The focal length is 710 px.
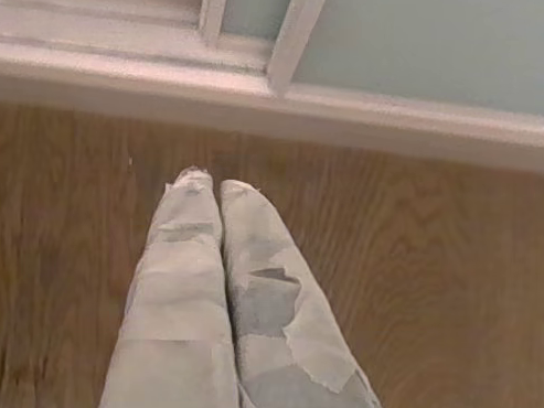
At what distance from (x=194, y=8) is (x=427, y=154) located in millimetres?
277

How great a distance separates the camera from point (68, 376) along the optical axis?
24.27 inches

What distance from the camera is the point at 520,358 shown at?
2.350 ft

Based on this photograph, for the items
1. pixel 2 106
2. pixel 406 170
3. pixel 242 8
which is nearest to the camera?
pixel 242 8

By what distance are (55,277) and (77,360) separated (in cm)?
8.0

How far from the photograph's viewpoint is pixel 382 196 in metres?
0.736

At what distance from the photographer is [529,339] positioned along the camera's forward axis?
2.377 feet

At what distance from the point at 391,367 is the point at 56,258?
33.0cm

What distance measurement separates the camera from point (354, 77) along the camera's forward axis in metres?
0.653

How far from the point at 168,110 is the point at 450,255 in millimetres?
311

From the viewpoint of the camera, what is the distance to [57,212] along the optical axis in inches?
26.05

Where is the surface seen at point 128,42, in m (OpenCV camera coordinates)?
(-0.134, -0.150, 0.651)

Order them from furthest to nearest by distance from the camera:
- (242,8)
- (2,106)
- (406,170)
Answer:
(406,170) > (2,106) > (242,8)

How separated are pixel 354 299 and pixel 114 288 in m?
0.229

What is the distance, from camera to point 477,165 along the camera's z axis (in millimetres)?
768

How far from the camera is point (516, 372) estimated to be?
711mm

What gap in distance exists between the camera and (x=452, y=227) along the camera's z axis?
0.743m

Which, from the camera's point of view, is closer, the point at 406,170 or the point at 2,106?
the point at 2,106

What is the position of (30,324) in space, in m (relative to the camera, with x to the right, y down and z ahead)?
(-0.223, 0.111, 0.623)

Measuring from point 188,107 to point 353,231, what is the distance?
0.202 metres

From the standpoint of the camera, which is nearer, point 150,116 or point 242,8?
point 242,8

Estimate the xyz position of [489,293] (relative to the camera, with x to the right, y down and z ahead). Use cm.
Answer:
(20.5, 8.8, 73.0)
